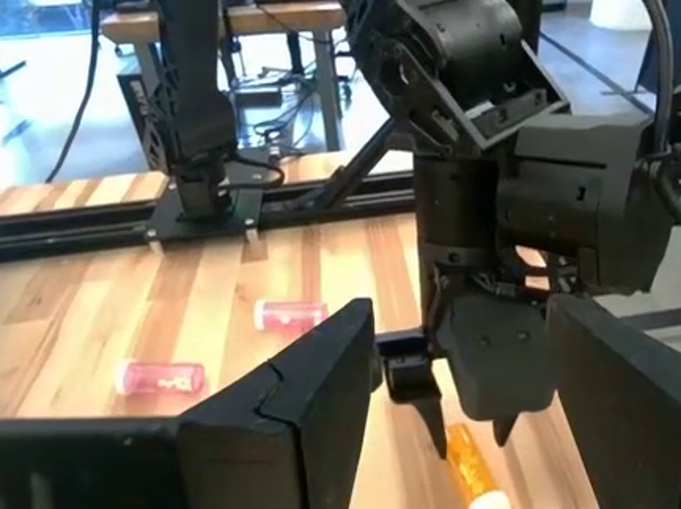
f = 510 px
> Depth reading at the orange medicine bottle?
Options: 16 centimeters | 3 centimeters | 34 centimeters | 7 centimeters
34 centimeters
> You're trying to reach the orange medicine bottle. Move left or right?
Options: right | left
right
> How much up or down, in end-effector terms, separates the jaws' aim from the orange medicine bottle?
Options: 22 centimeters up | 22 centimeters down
22 centimeters down
